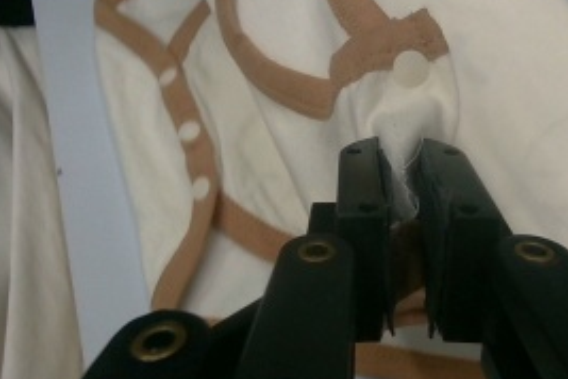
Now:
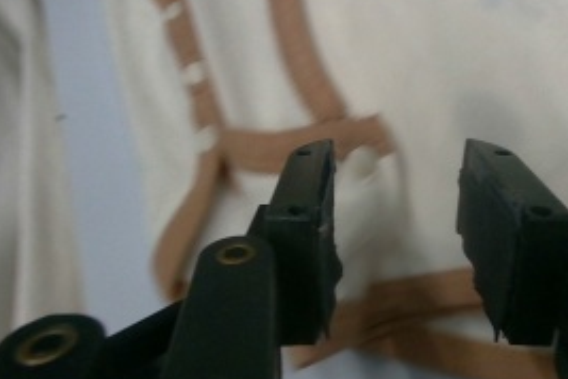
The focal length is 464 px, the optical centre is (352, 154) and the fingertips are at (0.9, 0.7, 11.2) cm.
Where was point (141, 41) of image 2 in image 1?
[138, 105]
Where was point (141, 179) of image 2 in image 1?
[139, 226]
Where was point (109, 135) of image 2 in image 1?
[107, 188]
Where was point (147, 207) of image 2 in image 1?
[144, 250]
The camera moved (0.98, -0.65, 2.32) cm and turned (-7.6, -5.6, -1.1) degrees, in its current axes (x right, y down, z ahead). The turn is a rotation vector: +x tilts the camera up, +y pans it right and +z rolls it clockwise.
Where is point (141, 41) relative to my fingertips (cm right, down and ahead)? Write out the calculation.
In image 1: (138, 105)
Lens distortion: small
Without the rotation = (138, 105) rotated by (7.6, 5.6, 1.1) degrees = (188, 41)
Parallax in x = 188 - 141 = 47 px
Pixels from centre = 188 - 352 = -164 px
Depth = (focal length * move right - pixels from centre * move ahead) / parallax = (464 * 0.98 - (-164) * 2.32) / 47 = (454.72 - (-380.48)) / 47 = 835.2 / 47 = 17.8 cm
Right of the camera = (x - centre x) * depth / focal length = (141 - 352) * 17.8 / 464 = -8.1 cm
Down from the camera = (y - centre y) * depth / focal length = (41 - 154) * 17.8 / 464 = -4.3 cm
From the fingertips = (right, down, depth) - fingertips = (-8.1, -4.3, 17.8) - (0.9, 0.7, 11.2) = (-9.0, -5.0, 6.6) cm
Is that point where the fingertips would close? no
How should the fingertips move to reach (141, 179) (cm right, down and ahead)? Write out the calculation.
In image 1: (139, 226)
Lens distortion: small
Without the rotation = (139, 226) rotated by (7.6, 5.6, 1.1) degrees = (193, 159)
Parallax in x = 193 - 141 = 52 px
Pixels from centre = 193 - 352 = -159 px
Depth = (focal length * move right - pixels from centre * move ahead) / parallax = (464 * 0.98 - (-159) * 2.32) / 52 = (454.72 - (-368.88)) / 52 = 823.6 / 52 = 15.8 cm
Right of the camera = (x - centre x) * depth / focal length = (141 - 352) * 15.8 / 464 = -7.2 cm
Down from the camera = (y - centre y) * depth / focal length = (179 - 154) * 15.8 / 464 = 0.9 cm
From the fingertips = (right, down, depth) - fingertips = (-7.2, 0.9, 15.8) - (0.9, 0.7, 11.2) = (-8.1, 0.2, 4.6) cm
Is that point where the fingertips would close? no
